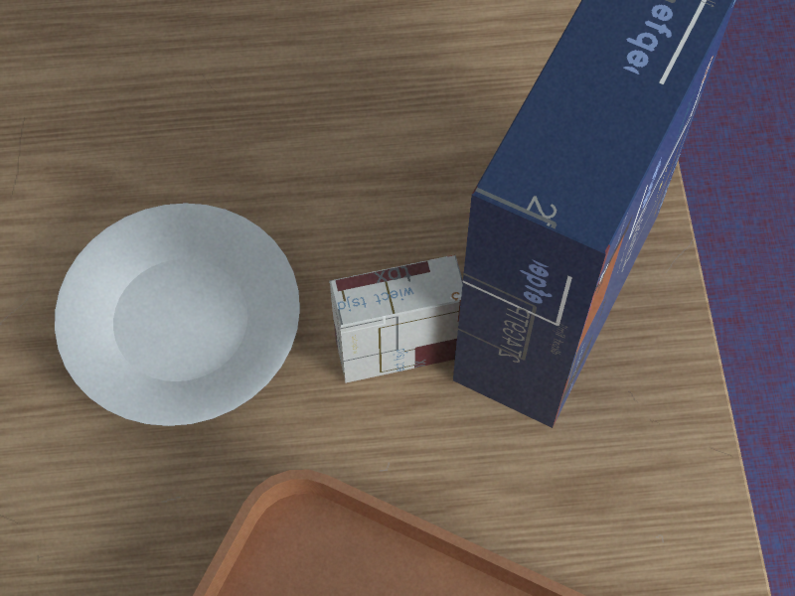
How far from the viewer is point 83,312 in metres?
0.785

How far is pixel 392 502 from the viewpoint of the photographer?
2.458ft

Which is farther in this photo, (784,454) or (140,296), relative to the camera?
(784,454)

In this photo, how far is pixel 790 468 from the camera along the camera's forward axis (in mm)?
1442

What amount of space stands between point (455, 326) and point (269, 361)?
110mm

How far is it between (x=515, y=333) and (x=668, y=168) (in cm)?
12.5

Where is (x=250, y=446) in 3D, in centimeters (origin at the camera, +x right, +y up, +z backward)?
(-8.3, -8.4, -76.3)

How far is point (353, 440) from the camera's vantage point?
30.09 inches

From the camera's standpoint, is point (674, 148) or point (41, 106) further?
point (41, 106)

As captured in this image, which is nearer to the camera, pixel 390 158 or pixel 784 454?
pixel 390 158

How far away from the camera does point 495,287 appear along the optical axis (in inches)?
25.51

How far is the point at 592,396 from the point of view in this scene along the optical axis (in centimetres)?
77.6

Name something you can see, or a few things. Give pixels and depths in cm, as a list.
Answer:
- plate (177, 314): 79.3 cm

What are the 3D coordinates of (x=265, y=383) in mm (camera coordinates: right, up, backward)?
(-74, -48, -761)

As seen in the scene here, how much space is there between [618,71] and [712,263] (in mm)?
975

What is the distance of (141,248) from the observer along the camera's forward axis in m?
0.805

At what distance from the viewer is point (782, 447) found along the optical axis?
1.452 meters

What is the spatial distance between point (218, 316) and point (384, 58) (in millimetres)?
209
